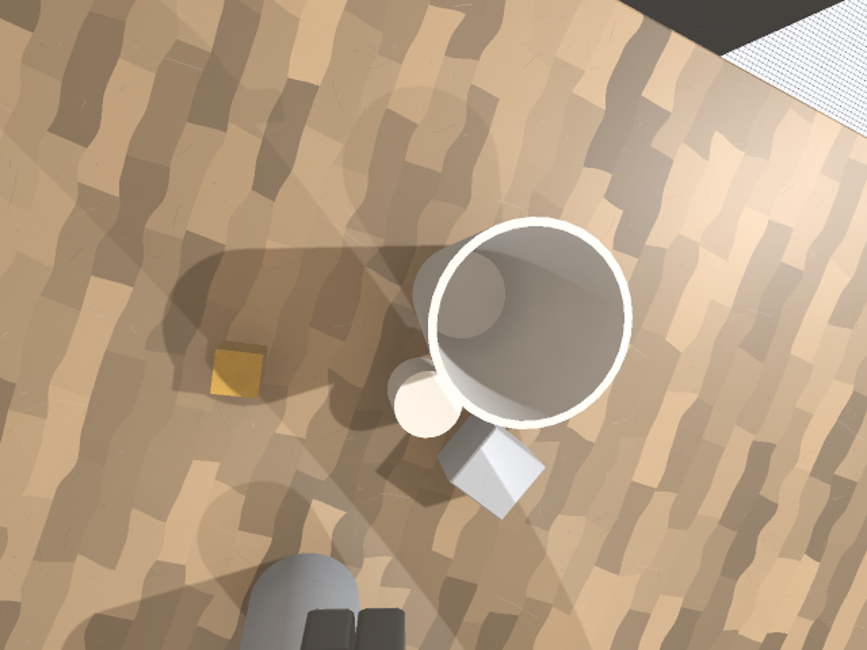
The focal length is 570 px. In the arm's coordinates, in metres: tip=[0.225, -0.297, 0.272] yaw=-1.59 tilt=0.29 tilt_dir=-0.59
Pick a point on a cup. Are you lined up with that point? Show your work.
Cup: at (524, 320)
Where the gripper would land: (337, 387)
Error right in the image ≈ 0.088 m
Error up in the image ≈ 0.037 m
Image right, in the arm's axes = (cos(yaw), sin(yaw)) = (cos(-1.59), sin(-1.59)) = (-0.019, -1.000)
Image up, in the arm's axes = (-sin(yaw), cos(yaw)) = (1.000, -0.019)
Move = error right × image right + error up × image up = 0.088 × (-0.019, -1.000) + 0.037 × (1.000, -0.019) = (0.035, -0.089) m
New position = tip + move = (0.225, -0.297) + (0.035, -0.089) = (0.260, -0.386) m
Distance to move = √(0.035² + (-0.089)²) = 0.096 m
Lined up (within 0.02 m)? 0.096 ≥ 0.02, so no
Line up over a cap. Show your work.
Cap: at (421, 398)
Where the gripper would land: (337, 387)
Error right in the image ≈ 0.039 m
Error up in the image ≈ 0.001 m
Image right, in the arm's axes = (cos(yaw), sin(yaw)) = (cos(-1.59), sin(-1.59)) = (-0.019, -1.000)
Image up, in the arm's axes = (-sin(yaw), cos(yaw)) = (1.000, -0.019)
Move = error right × image right + error up × image up = 0.039 × (-0.019, -1.000) + 0.001 × (1.000, -0.019) = (0.000, -0.039) m
New position = tip + move = (0.225, -0.297) + (0.000, -0.039) = (0.225, -0.336) m
Distance to move = √(0.000² + (-0.039)²) = 0.039 m
Lined up before moving (within 0.02 m)? 0.039 ≥ 0.02, so no
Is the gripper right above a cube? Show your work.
Cube: at (239, 369)
Where the gripper would land: (337, 387)
Error right in the image ≈ -0.044 m
Error up in the image ≈ 0.016 m
Image right, in the arm's axes = (cos(yaw), sin(yaw)) = (cos(-1.59), sin(-1.59)) = (-0.019, -1.000)
Image up, in the arm's axes = (-sin(yaw), cos(yaw)) = (1.000, -0.019)
Move = error right × image right + error up × image up = -0.044 × (-0.019, -1.000) + 0.016 × (1.000, -0.019) = (0.017, 0.044) m
New position = tip + move = (0.225, -0.297) + (0.017, 0.044) = (0.242, -0.253) m
Distance to move = √(0.017² + 0.044²) = 0.047 m
Lined up (within 0.02 m)? 0.047 ≥ 0.02, so no
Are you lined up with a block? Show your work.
Block: at (489, 465)
Where the gripper would land: (337, 387)
Error right in the image ≈ 0.072 m
Error up in the image ≈ -0.034 m
Image right, in the arm's axes = (cos(yaw), sin(yaw)) = (cos(-1.59), sin(-1.59)) = (-0.019, -1.000)
Image up, in the arm's axes = (-sin(yaw), cos(yaw)) = (1.000, -0.019)
Move = error right × image right + error up × image up = 0.072 × (-0.019, -1.000) + (-0.034) × (1.000, -0.019) = (-0.035, -0.071) m
New position = tip + move = (0.225, -0.297) + (-0.035, -0.071) = (0.190, -0.368) m
Distance to move = √((-0.035)² + (-0.071)²) = 0.079 m
Lined up (within 0.02 m)? 0.079 ≥ 0.02, so no
